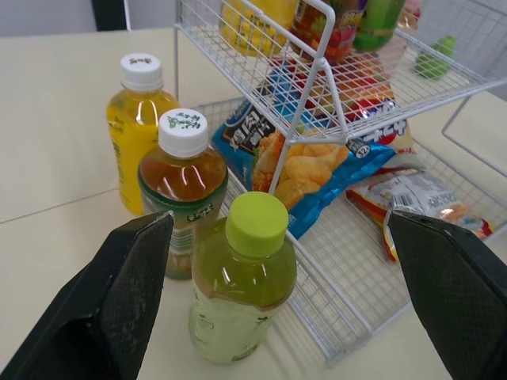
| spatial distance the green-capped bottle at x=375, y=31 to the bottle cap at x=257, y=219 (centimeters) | 26.6 |
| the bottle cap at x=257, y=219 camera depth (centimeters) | 14.9 |
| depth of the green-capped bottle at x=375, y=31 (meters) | 0.311 |
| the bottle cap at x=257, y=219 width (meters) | 0.028 |
